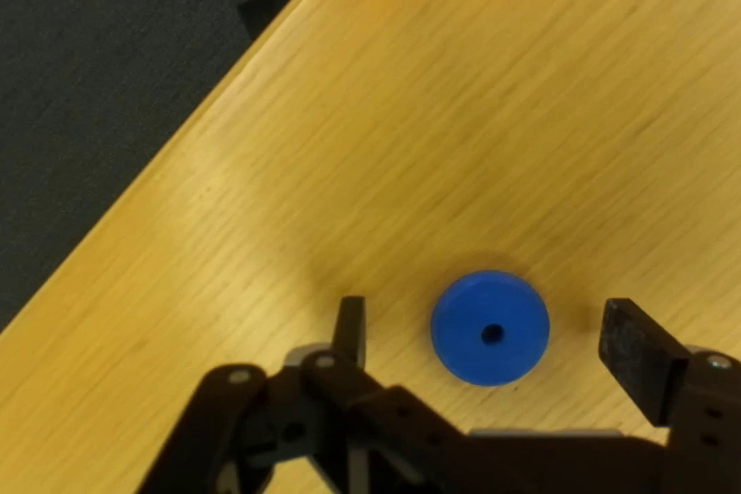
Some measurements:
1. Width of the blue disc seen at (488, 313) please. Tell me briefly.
Maybe 37 mm.
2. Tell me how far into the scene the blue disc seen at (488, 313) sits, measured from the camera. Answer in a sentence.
It's 160 mm away.
